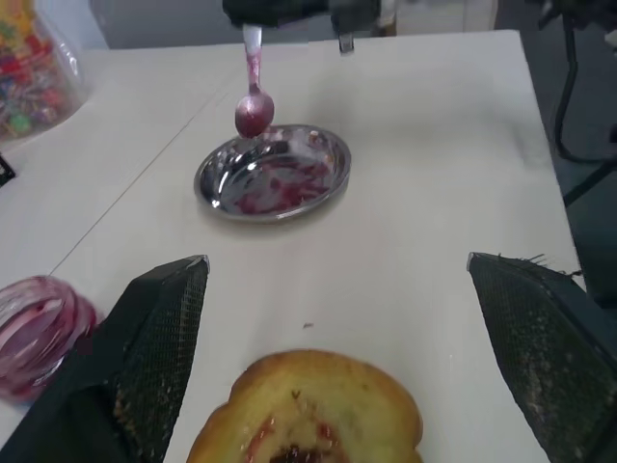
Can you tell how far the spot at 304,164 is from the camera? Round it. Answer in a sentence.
The z-distance from the camera to the spot at 304,164 is 36 centimeters.
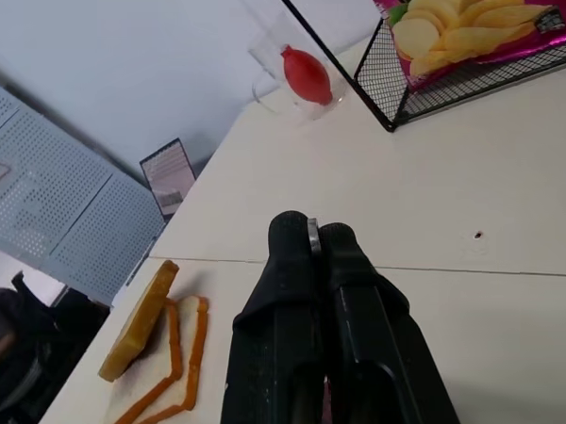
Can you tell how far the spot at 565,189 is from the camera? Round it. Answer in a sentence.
The z-distance from the camera to the spot at 565,189 is 21 centimeters.
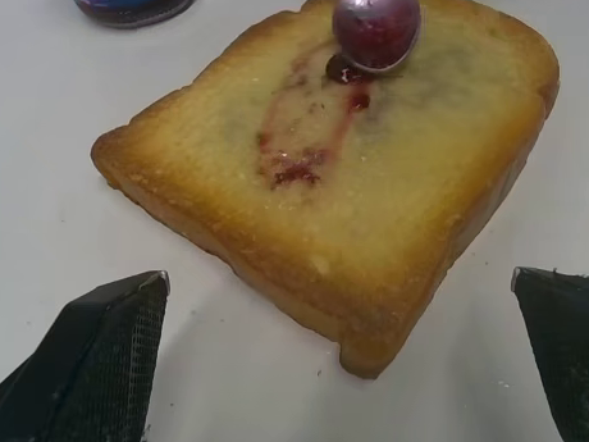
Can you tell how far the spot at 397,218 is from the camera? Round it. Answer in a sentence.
The z-distance from the camera to the spot at 397,218 is 13 centimeters.
